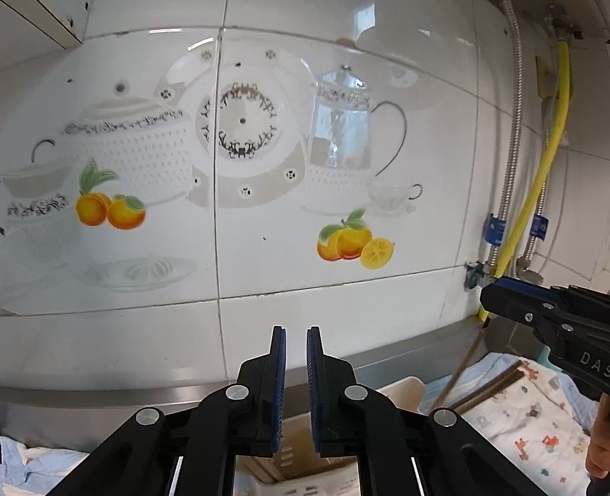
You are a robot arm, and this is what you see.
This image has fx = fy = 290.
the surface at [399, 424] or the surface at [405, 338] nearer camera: the surface at [399, 424]
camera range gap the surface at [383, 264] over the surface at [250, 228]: 7.6cm
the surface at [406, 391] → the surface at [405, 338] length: 13.2cm
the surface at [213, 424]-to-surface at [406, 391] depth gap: 22.0cm
